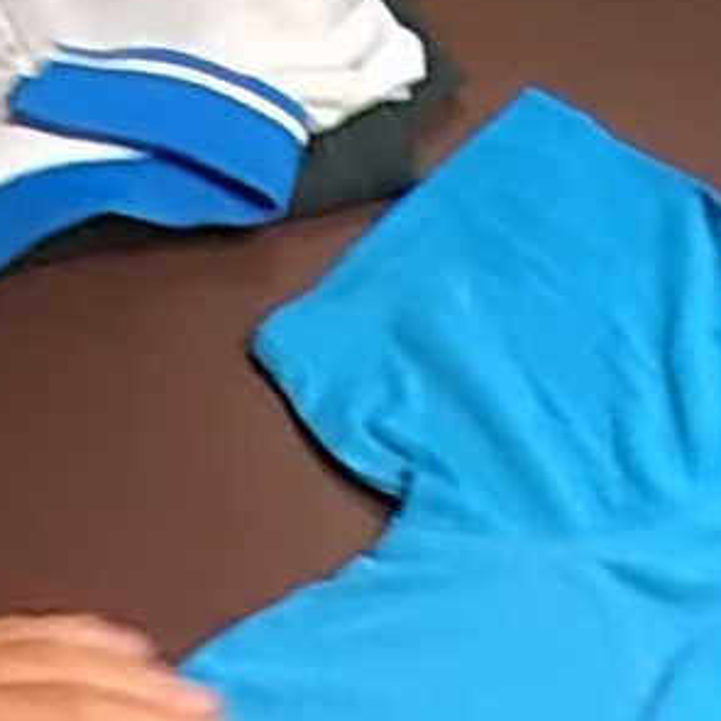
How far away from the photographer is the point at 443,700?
46.9cm

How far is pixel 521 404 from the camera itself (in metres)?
0.541

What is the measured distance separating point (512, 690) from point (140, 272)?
208 mm

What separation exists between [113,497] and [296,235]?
0.120 meters

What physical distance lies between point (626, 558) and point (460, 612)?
0.198 ft

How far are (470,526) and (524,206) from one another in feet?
0.481

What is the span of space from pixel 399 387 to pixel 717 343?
129 millimetres

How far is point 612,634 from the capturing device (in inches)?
19.24

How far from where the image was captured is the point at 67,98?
57.9 centimetres

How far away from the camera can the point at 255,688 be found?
0.467 metres

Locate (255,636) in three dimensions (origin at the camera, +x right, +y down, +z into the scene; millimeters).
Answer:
(-33, 87, 477)

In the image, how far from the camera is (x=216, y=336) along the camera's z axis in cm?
55.9

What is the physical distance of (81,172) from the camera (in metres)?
0.569

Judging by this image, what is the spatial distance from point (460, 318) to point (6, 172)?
17.7cm

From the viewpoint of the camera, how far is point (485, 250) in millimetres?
583

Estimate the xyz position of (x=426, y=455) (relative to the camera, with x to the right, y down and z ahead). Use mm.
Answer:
(22, 32, 515)

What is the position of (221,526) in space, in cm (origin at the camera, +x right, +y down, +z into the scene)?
(-5.2, 6.2, 56.6)

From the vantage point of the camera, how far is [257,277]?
22.31 inches
